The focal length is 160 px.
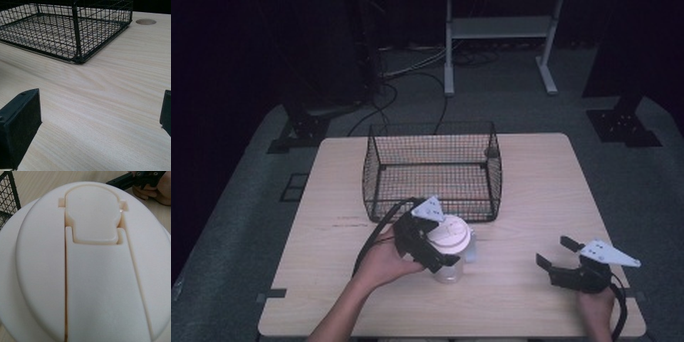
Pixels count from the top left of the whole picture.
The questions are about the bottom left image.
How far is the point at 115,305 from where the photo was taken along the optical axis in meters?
0.052

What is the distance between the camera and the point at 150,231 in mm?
69

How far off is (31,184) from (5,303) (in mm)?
326

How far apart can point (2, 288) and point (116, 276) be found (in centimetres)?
4.4

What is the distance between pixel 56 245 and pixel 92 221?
1.9 centimetres

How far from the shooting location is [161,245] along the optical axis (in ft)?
0.219

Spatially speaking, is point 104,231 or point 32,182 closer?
point 104,231

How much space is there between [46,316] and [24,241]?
2.9cm

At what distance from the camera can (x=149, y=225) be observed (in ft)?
0.233

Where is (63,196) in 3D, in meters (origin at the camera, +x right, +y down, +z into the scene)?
(-0.011, -0.029, 0.074)

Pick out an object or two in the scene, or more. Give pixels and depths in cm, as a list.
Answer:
- cream lid (92, 267): 5.7 cm

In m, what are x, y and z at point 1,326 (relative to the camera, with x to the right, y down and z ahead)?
(-0.109, 0.090, 0.187)

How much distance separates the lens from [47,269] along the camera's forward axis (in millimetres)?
55

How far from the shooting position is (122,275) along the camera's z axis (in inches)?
2.24

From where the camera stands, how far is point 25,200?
0.295 m

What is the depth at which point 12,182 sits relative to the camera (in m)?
0.197

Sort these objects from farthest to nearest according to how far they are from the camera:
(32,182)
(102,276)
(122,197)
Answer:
(32,182)
(122,197)
(102,276)
